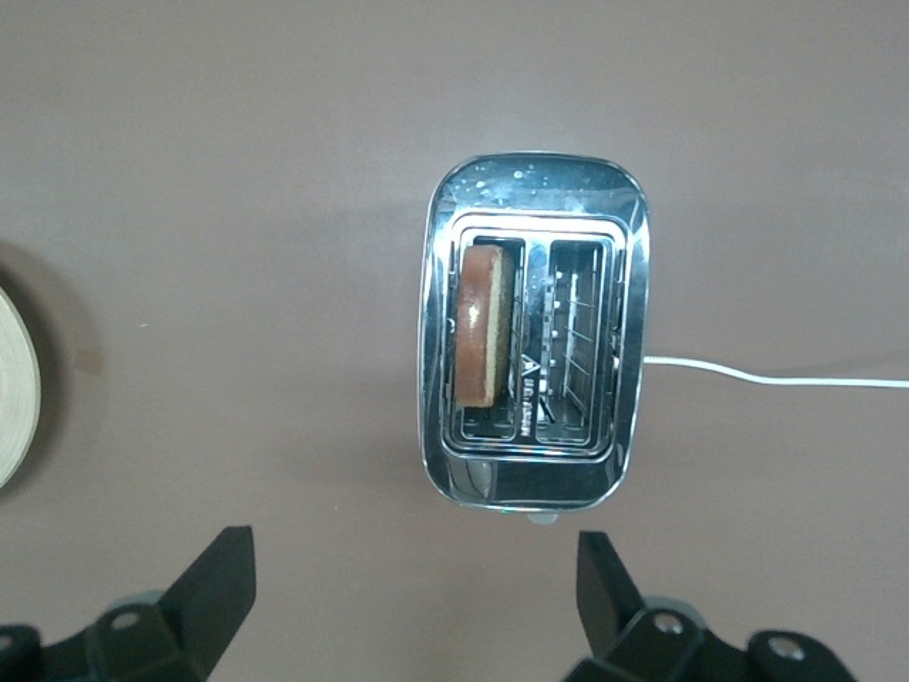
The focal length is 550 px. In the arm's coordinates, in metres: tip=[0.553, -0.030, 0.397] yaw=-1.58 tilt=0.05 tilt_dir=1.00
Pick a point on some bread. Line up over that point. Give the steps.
Bread: at (487, 269)
Going straight down, the gripper lands at: (454, 401)
Gap right in the picture: about 0.023 m
Gap up in the picture: about 0.088 m
Picture right, in the arm's axes = (cos(yaw), sin(yaw)) = (cos(-1.58), sin(-1.58)) = (-0.009, -1.000)
Picture up, in the arm's axes = (-sin(yaw), cos(yaw)) = (1.000, -0.009)
Move = gap right * picture right + gap up * picture up = 0.023 * (-0.009, -1.000) + 0.088 * (1.000, -0.009) = (0.088, -0.024) m
Goal = tip + move = (0.553, -0.030) + (0.088, -0.024) = (0.641, -0.054) m
Distance to move = sqrt(0.088^2 + (-0.024)^2) = 0.091 m
Lined up to begin with (within 0.02 m)? 0.091 >= 0.02, so no
